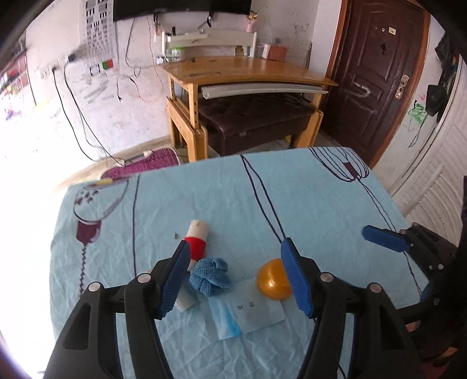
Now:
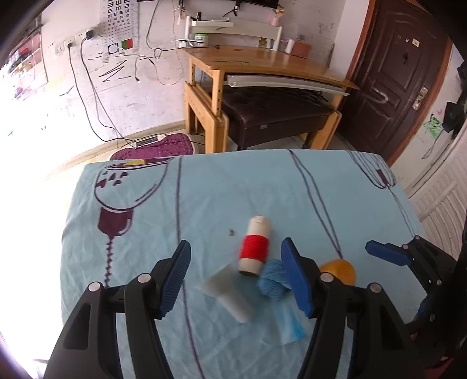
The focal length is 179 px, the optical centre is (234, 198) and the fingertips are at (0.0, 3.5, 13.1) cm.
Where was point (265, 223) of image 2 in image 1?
[199, 226]
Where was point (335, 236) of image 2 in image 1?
[284, 234]
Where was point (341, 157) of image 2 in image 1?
[300, 155]
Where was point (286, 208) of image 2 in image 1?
[229, 210]
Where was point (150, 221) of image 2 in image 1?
[113, 230]
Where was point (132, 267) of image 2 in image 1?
[99, 268]
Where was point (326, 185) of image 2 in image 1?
[277, 185]
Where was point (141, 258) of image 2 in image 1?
[106, 260]
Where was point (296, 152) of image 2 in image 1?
[248, 157]
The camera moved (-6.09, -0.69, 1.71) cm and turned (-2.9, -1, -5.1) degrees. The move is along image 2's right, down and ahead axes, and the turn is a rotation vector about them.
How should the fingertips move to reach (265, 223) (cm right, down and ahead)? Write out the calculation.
Same point in image 1: (199, 226)
Lens distortion: small
Without the rotation = (199, 226) rotated by (2.9, 1, 5.1) degrees = (201, 214)
Shift in x = 201 − 265 = -64 px
Pixels from centre = 201 − 234 = -33 px
Depth = (focal length × move right − pixels from centre × move ahead) ÷ shift = (179 × (-6.09) − (-33) × 1.71) ÷ (-64) = (-1090.11 − (-56.43)) ÷ (-64) = -1033.68 ÷ (-64) = 16.2 cm
Right of the camera = (x − centre x) × depth ÷ focal length = (265 − 234) × 16.2 ÷ 179 = 2.8 cm
Down from the camera = (y − centre y) × depth ÷ focal length = (223 − 198) × 16.2 ÷ 179 = 2.3 cm
From the fingertips = (right, down, depth) − fingertips = (2.8, 2.3, 16.2) − (0.0, 3.5, 13.1) = (2.8, -1.2, 3.1) cm
Would the fingertips close on that exact spot? no
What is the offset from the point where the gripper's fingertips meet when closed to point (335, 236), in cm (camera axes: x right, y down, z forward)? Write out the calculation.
Same point in image 1: (284, 234)
Lens distortion: too large to triangulate
Estimated depth ≈ 18.2 cm
Right of the camera ≈ 11.8 cm
Down from the camera ≈ 4.4 cm
From the fingertips = (right, down, depth) − fingertips = (11.8, 4.4, 18.2) − (0.0, 3.5, 13.1) = (11.8, 0.9, 5.1) cm
Would the fingertips close on that exact spot? no
